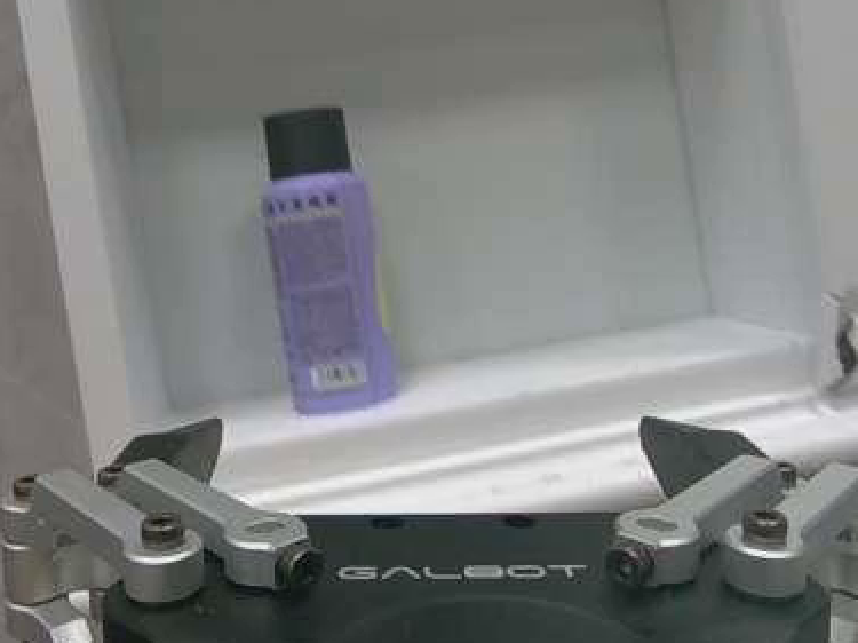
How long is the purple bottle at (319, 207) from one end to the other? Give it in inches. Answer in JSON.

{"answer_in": 4.7}

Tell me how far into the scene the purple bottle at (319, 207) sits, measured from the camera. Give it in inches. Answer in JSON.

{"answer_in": 14.1}

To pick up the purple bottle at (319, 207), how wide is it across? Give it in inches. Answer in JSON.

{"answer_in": 1.6}

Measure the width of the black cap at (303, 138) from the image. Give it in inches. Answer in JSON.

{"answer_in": 1.2}

